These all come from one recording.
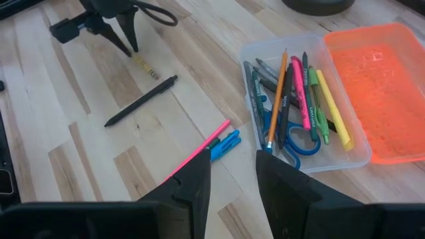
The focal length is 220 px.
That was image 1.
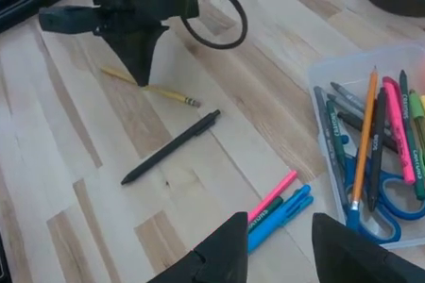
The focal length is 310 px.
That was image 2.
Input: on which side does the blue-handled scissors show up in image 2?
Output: right
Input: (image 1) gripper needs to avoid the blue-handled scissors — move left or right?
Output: left
